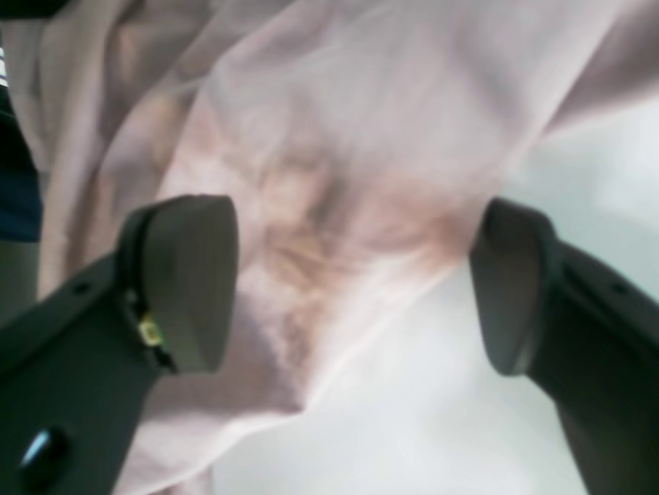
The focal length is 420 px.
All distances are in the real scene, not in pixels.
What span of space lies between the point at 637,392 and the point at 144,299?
7.9 centimetres

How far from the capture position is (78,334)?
0.216 ft

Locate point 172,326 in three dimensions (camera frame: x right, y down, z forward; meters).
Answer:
(-0.029, 0.015, 0.080)

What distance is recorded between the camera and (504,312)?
8.3 cm

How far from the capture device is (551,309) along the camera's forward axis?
0.072 metres

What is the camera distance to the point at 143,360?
0.081 m

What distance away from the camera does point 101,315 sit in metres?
0.070

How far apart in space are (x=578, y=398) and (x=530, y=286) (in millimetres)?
20

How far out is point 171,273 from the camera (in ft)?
0.248

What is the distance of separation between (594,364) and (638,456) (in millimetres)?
14

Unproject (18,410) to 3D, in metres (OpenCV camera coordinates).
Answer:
(-0.040, 0.021, 0.056)

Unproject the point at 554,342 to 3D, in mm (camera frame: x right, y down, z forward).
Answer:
(40, 17, 73)

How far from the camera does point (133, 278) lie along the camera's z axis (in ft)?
0.245

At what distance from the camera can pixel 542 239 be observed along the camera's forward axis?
0.073 m

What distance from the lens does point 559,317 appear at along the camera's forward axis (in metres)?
0.071
